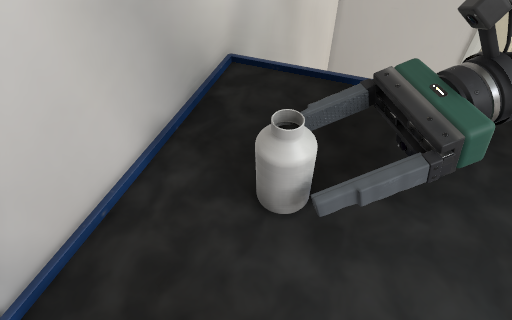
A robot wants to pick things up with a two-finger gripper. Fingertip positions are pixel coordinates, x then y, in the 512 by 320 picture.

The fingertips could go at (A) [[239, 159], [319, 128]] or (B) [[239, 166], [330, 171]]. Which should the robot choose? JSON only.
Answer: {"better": "A", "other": "slips"}

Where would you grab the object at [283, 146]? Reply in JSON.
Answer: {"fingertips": [[243, 146], [329, 152]]}

